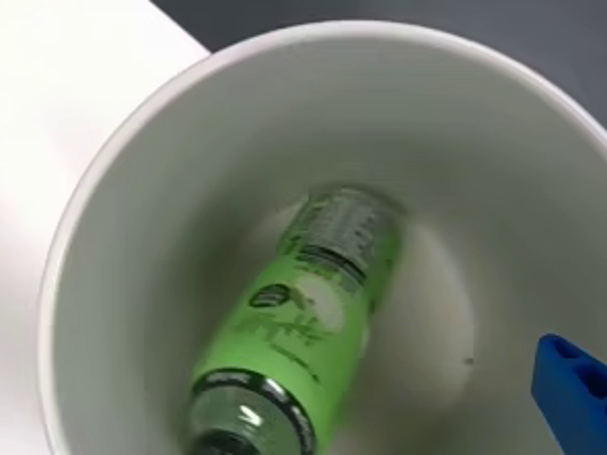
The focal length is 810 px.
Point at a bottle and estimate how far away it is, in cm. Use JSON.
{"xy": [274, 381], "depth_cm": 30.9}
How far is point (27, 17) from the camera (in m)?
0.545
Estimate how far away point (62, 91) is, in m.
0.531
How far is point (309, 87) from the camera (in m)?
0.315
